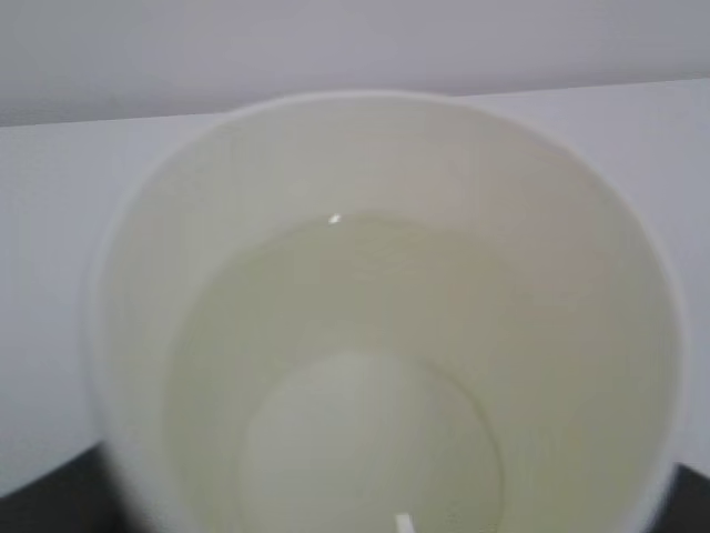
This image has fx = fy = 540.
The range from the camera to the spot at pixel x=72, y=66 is 11.5 in.
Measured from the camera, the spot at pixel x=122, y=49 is 11.6 in away.
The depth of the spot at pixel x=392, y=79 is 14.3 in.
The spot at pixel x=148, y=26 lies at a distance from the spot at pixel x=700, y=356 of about 11.6 in.
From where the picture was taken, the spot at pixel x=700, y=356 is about 7.6 in away.
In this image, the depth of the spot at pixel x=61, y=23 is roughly 10.9 in.
